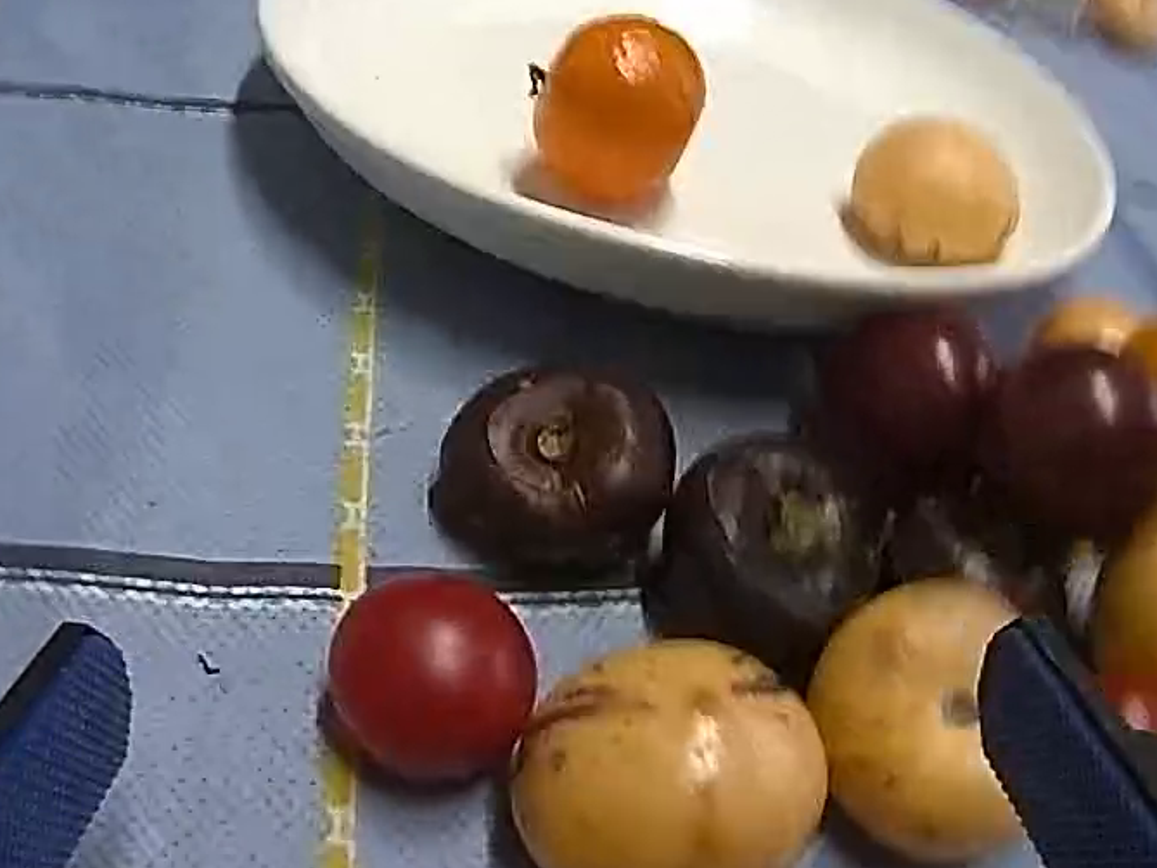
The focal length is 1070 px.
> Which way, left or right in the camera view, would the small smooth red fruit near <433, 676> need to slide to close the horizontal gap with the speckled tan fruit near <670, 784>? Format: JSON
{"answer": "right"}
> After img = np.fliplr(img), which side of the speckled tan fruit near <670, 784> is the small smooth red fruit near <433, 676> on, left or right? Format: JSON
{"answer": "right"}
